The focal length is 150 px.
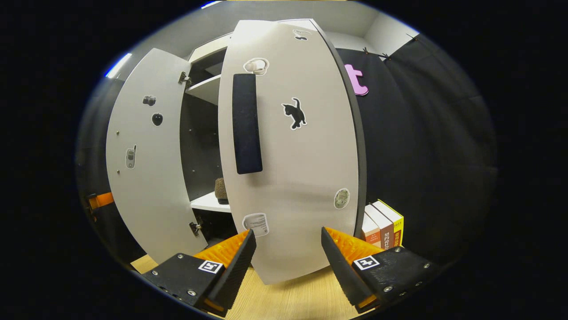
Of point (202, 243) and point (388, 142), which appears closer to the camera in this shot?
point (202, 243)

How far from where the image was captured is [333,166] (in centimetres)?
24.6

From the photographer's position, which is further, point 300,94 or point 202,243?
point 202,243

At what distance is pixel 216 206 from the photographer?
1.205 feet

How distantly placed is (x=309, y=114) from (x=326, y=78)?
0.111m

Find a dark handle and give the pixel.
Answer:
(246, 124)

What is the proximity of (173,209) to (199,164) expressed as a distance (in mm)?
232

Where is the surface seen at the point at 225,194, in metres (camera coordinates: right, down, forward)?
(-0.171, 0.102, 0.372)

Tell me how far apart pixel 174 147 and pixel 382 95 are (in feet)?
3.591

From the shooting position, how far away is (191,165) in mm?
427

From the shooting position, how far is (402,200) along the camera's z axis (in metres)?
0.611

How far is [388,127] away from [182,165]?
3.301ft

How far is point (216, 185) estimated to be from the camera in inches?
15.15

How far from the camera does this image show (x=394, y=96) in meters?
0.613

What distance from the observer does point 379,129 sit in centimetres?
65.7

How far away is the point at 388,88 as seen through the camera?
62.3cm

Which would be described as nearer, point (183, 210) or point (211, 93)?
point (183, 210)

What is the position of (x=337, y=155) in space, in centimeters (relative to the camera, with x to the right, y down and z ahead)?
(9.5, -1.7, 24.6)

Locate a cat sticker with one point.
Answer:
(295, 113)
